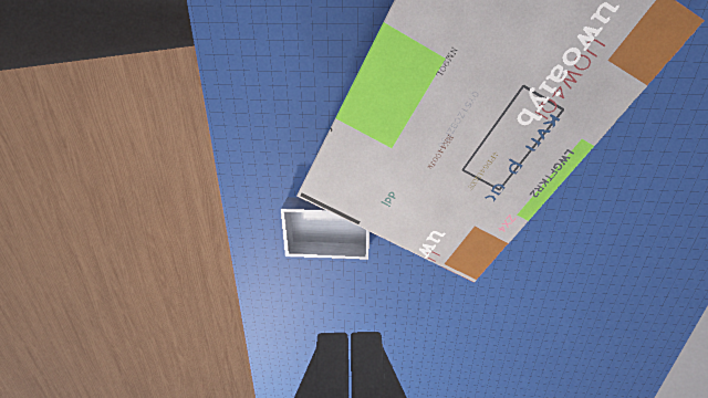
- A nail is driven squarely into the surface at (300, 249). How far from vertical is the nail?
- 88 deg
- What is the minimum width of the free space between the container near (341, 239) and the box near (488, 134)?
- 4 millimetres
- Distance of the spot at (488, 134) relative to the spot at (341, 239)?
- 162 millimetres
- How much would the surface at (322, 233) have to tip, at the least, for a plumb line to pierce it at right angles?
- 0 deg
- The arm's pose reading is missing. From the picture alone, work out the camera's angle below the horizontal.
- 63 deg
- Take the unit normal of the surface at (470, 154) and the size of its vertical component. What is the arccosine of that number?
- 0 deg
